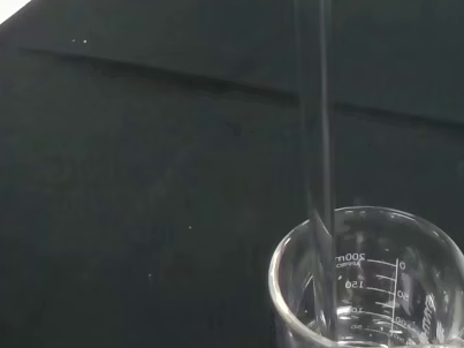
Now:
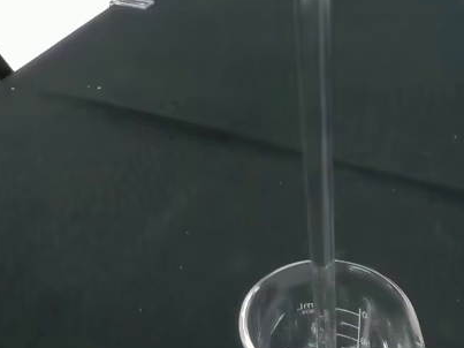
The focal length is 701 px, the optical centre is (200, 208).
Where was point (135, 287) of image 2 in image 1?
[141, 251]
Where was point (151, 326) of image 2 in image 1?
[162, 292]
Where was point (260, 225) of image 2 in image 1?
[270, 177]
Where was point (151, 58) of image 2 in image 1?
[138, 7]
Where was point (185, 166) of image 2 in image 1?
[185, 119]
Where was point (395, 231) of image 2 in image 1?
[415, 174]
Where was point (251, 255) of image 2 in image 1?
[263, 209]
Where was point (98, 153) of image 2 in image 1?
[90, 111]
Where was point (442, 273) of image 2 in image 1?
out of view
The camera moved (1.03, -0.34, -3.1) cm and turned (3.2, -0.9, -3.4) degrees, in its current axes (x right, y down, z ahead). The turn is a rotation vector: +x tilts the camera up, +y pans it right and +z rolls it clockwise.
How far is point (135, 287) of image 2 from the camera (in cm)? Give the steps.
In image 1: (141, 251)
Lens distortion: small
With the camera's turn undone = (141, 251) rotated by (-3.2, 0.9, 3.4) degrees = (148, 287)
Shift in x = 148 - 135 = 13 px
Pixels from centre = 148 - 200 = -52 px
Depth = (focal length · move right - pixels from centre · move ahead) / shift = (701 · 1.03 - (-52) · (-3.1)) / 13 = (722.03 - 161.2) / 13 = 560.83 / 13 = 43.1 cm
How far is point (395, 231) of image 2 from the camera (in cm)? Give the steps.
In image 1: (415, 174)
Lens distortion: small
With the camera's turn undone = (415, 174) rotated by (-3.2, 0.9, 3.4) degrees = (427, 226)
Shift in x = 427 - 395 = 32 px
Pixels from centre = 427 - 200 = 227 px
Depth = (focal length · move right - pixels from centre · move ahead) / shift = (701 · 1.03 - 227 · (-3.1)) / 32 = (722.03 - (-703.7)) / 32 = 1425.73 / 32 = 44.6 cm
